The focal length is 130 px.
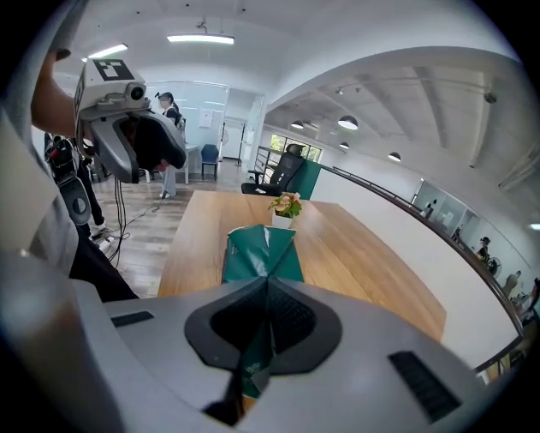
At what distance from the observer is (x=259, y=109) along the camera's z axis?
9.534ft

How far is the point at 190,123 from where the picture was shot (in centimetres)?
244.2

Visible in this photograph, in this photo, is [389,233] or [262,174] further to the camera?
[262,174]

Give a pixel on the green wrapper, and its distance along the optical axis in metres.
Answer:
[258,249], 0.137 metres

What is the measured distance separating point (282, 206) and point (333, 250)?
26.6 cm

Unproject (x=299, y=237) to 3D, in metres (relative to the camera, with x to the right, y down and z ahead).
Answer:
(0.114, 0.081, 0.494)

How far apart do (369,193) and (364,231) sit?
27.7cm

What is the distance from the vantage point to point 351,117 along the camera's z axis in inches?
98.06

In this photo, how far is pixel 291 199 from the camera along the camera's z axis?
1.484 feet

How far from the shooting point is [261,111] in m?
2.895

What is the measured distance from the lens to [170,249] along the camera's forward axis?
0.982 ft

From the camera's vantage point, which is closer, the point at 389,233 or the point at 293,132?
the point at 389,233

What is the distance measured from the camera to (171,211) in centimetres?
159.9

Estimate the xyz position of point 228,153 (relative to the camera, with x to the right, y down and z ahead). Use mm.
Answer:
(-1634, -2426, 4585)

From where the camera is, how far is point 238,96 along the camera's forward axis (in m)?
3.059

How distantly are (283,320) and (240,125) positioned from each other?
5.428 m

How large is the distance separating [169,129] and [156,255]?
1.362 metres

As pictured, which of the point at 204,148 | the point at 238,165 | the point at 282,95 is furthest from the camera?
the point at 238,165
